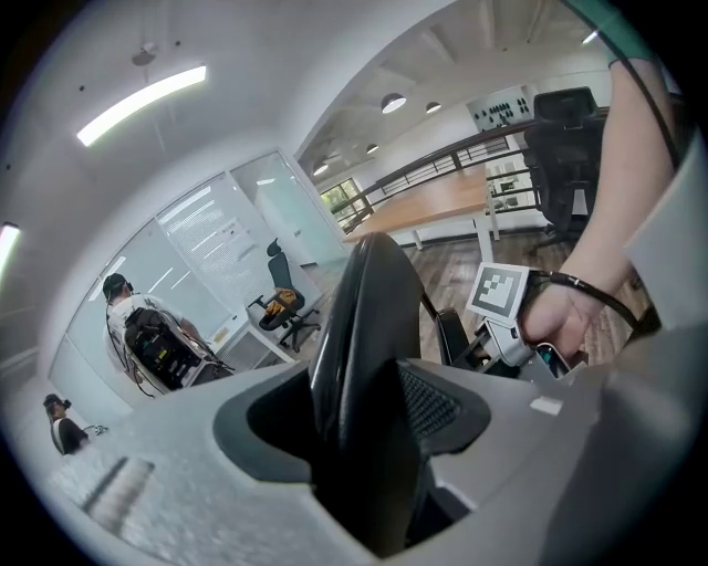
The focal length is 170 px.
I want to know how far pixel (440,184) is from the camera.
1165 millimetres.
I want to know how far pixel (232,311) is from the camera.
1909 millimetres.
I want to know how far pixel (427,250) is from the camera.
1989 millimetres.
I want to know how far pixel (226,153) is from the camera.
1763 millimetres.
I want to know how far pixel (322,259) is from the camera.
3658 millimetres.
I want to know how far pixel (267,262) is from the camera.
2208 millimetres.
